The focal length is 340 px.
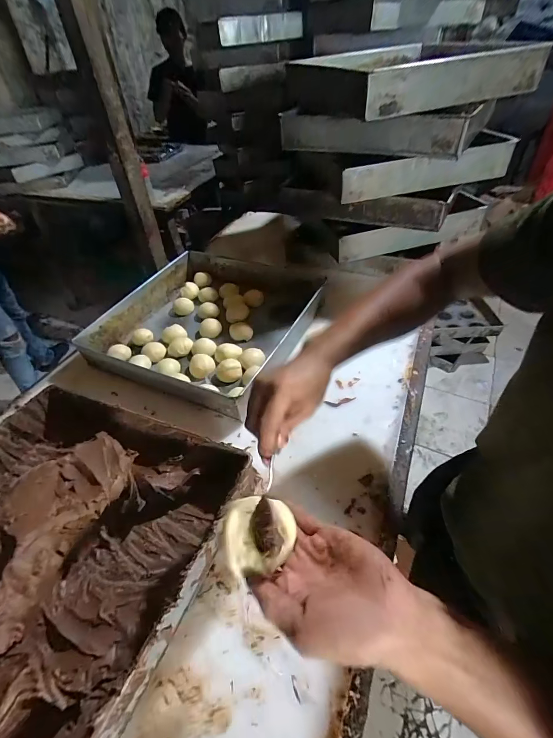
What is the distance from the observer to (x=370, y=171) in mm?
689

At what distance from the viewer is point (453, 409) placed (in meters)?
1.648

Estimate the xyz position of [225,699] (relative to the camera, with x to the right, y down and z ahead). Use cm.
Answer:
(-5.1, 33.1, 33.7)

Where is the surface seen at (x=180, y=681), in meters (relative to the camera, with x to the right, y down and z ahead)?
(-0.100, 0.324, 0.349)

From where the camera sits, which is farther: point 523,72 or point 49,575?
point 523,72

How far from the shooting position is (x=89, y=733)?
0.902 ft

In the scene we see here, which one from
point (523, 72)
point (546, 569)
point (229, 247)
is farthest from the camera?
point (229, 247)

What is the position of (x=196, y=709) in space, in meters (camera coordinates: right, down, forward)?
(-0.079, 0.337, 0.333)

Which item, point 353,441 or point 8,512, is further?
point 353,441

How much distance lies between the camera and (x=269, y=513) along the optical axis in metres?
0.272

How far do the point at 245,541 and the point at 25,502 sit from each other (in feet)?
0.939

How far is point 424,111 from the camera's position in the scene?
0.631 metres

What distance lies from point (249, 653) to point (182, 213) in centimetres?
221.7

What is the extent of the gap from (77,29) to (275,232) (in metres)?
1.002

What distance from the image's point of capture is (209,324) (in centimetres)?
76.5

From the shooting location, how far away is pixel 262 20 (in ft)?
3.804

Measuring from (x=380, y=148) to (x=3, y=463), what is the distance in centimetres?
88.2

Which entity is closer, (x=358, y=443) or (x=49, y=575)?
(x=49, y=575)

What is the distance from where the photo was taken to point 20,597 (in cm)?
34.3

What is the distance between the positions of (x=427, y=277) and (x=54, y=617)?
563mm

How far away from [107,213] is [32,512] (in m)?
1.692

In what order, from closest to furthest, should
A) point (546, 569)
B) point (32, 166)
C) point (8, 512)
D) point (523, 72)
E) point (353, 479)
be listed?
point (546, 569) < point (8, 512) < point (353, 479) < point (523, 72) < point (32, 166)

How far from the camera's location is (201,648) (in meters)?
0.367
